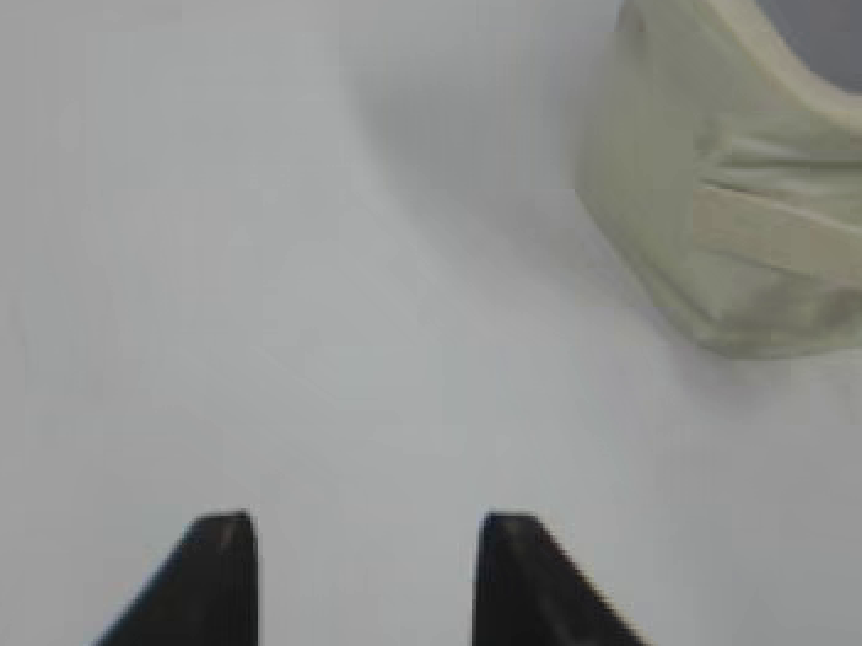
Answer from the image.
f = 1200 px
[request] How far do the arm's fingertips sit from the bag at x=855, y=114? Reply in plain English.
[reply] The gap is 32.7 centimeters.
